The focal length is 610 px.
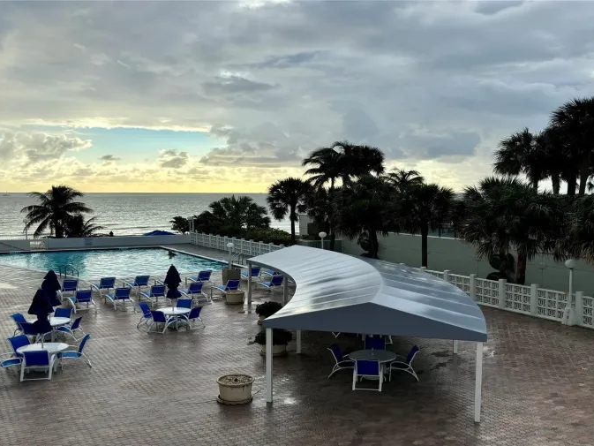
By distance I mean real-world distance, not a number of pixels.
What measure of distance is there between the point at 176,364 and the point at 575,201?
12.9 meters

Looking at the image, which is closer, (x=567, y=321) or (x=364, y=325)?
(x=364, y=325)

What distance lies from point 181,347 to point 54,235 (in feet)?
132

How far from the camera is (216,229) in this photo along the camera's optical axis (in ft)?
156

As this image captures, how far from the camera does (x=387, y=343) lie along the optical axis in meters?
14.8

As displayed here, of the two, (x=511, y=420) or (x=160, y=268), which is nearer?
(x=511, y=420)

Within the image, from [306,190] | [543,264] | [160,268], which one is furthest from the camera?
[306,190]

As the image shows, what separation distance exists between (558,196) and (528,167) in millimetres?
8718

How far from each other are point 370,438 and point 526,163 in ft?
71.9

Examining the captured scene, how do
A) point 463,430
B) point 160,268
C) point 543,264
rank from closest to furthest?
1. point 463,430
2. point 543,264
3. point 160,268

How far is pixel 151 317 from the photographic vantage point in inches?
722

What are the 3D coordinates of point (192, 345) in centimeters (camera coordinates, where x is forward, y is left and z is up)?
(1536, 257, -304)

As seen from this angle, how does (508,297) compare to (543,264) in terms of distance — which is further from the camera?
(543,264)

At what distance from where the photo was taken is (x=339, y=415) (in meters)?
10.2

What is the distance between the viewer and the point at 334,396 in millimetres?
11159

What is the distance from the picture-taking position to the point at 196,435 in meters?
9.55

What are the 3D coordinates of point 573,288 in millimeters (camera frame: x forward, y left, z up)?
(22958, -10660, -2524)

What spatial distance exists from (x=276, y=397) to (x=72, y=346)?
20.4 ft

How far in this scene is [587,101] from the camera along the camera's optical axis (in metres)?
26.4

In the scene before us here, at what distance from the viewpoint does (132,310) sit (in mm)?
20375

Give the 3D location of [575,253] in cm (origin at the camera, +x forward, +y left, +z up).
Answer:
(1740, -816, -91)

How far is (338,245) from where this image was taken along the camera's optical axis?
1494 inches

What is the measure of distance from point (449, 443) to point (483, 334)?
1.85 m
